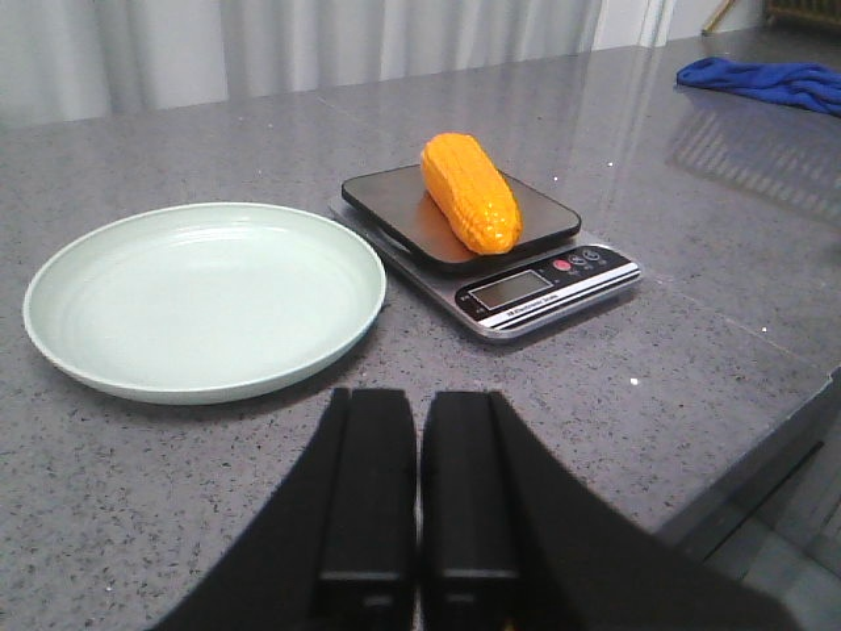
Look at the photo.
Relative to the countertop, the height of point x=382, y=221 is 3 centimeters.
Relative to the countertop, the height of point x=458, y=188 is 6 centimeters.
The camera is 24 centimeters above the countertop.
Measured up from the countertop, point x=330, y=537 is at 17 centimeters.
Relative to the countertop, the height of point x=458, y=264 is 3 centimeters.
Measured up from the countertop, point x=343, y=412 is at 16 centimeters.
